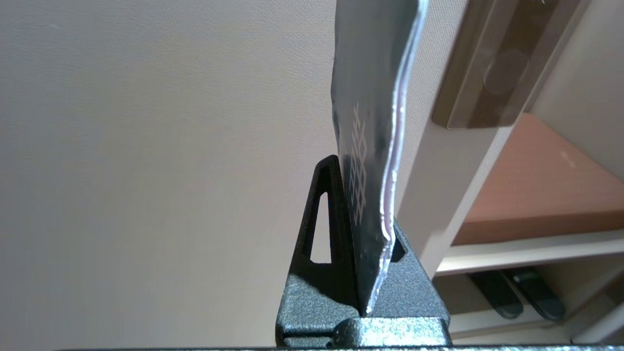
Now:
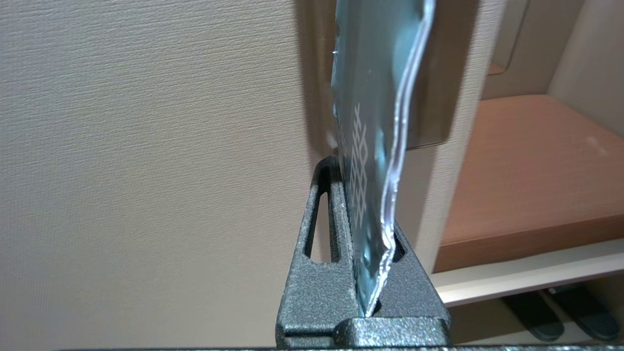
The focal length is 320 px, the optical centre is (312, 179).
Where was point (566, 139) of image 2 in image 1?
[545, 151]
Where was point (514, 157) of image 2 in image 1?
[504, 161]
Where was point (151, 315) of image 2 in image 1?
[272, 234]
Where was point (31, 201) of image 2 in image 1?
[255, 133]
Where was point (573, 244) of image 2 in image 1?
[543, 234]
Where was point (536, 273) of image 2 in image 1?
[513, 254]
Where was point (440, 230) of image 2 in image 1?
[477, 194]
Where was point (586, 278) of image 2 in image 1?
[550, 260]
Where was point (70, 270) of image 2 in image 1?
[245, 188]
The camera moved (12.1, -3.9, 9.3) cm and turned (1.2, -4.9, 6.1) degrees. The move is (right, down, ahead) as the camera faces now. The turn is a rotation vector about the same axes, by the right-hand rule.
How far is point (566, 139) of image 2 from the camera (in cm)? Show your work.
In image 1: (545, 151)
Lens distortion: small
With the camera's turn undone = (545, 151) rotated by (-1.2, 4.9, -6.1) degrees = (585, 128)
Shift in x = 585 - 566 = 19 px
Pixels from centre = 585 - 312 = 273 px
Depth = (focal length · move right - pixels from centre · move ahead) / shift = (320 · 12.1 - 273 · 9.3) / 19 = (3872 - 2538.9) / 19 = 1333.1 / 19 = 70.2 cm
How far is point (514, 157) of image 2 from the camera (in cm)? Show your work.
In image 1: (504, 161)
Lens distortion: small
With the camera's turn undone = (504, 161) rotated by (-1.2, 4.9, -6.1) degrees = (540, 144)
Shift in x = 540 - 514 = 26 px
Pixels from centre = 540 - 312 = 228 px
Depth = (focal length · move right - pixels from centre · move ahead) / shift = (320 · 12.1 - 228 · 9.3) / 26 = (3872 - 2120.4) / 26 = 1751.6 / 26 = 67.4 cm
